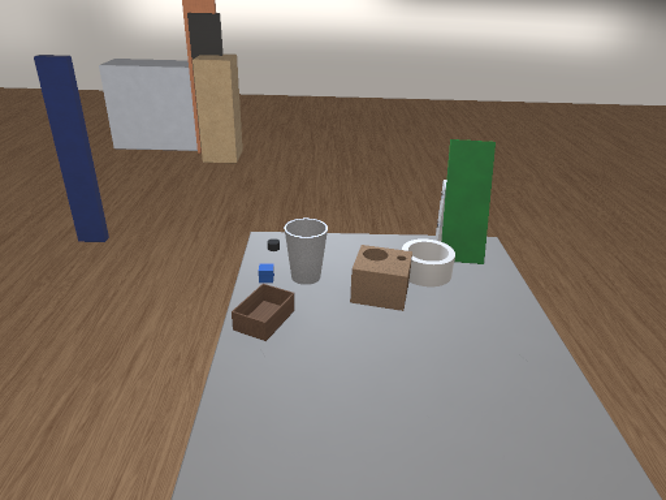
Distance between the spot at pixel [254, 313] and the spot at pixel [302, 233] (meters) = 0.184
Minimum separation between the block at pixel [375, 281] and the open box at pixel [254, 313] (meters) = 0.098
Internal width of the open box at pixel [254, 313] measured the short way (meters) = 0.057
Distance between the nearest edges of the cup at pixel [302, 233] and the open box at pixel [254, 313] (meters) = 0.072
